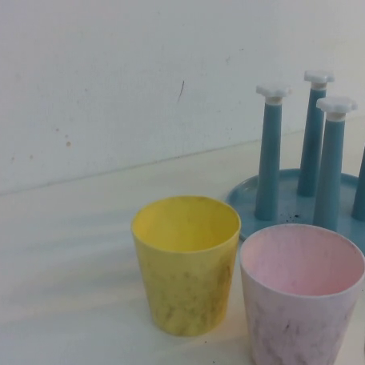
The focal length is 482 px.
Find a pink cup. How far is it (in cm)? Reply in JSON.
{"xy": [301, 300], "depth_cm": 27.3}
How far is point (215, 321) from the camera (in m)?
0.36
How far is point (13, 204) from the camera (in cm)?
52.8
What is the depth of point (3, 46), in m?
0.48
